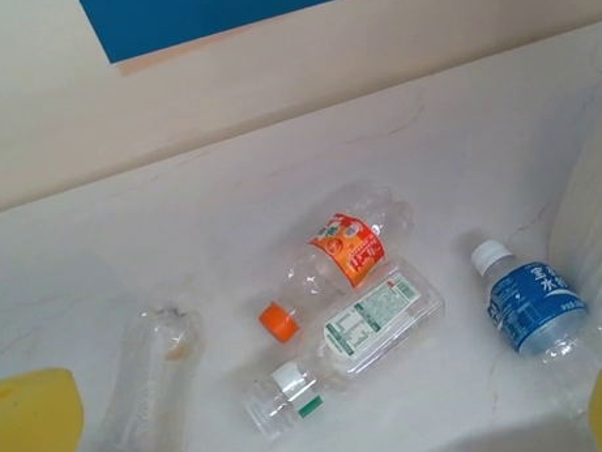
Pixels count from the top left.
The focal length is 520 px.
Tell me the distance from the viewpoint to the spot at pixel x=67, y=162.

53.7 centimetres

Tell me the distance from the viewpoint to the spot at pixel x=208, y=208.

52.3 centimetres

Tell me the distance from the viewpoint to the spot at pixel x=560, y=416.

37.8 centimetres

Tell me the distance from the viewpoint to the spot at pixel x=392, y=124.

55.9 centimetres

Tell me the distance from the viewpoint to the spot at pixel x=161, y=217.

52.3 centimetres

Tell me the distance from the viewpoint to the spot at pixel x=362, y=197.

50.9 centimetres

